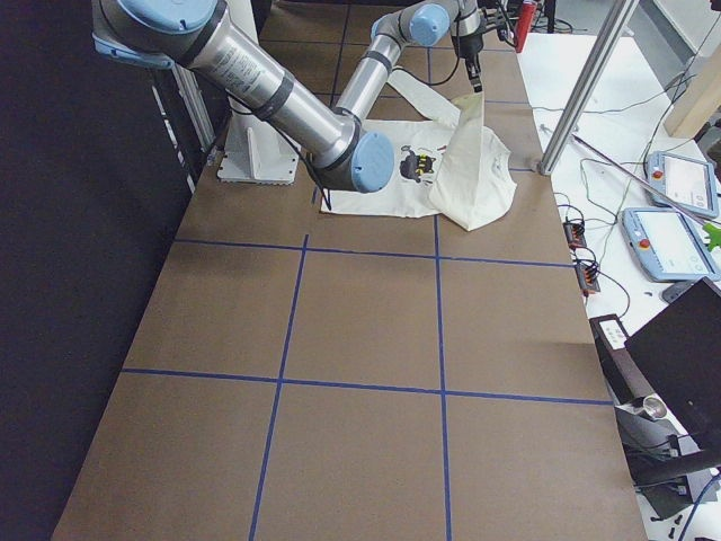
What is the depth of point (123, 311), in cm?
110.7
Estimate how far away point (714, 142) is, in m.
1.917
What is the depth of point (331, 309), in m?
1.135
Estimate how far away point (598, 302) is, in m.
1.266
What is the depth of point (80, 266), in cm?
92.5
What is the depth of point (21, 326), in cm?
77.6
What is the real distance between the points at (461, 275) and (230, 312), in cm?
65.4
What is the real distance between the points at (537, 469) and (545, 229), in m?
0.706
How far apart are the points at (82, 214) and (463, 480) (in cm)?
101.2
